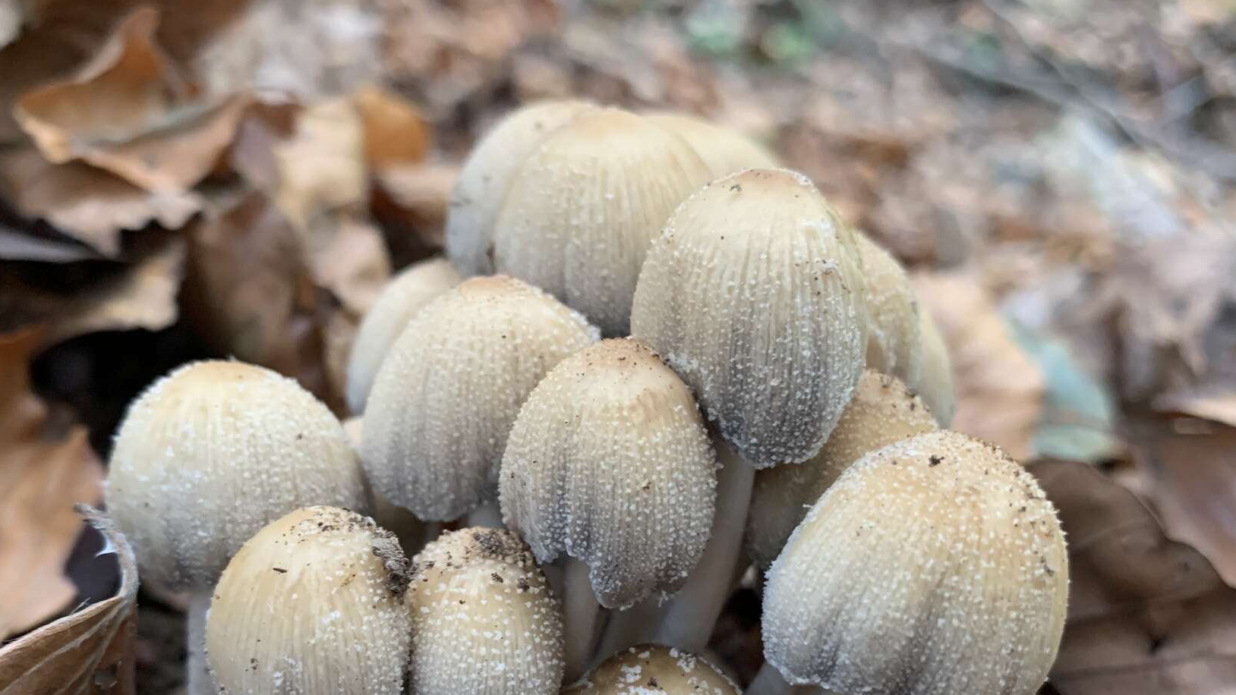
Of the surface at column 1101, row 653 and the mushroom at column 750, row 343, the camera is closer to the mushroom at column 750, row 343.
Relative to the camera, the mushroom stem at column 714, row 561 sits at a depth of 0.168m.
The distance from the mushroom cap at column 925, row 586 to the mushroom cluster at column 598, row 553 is 0.028m.
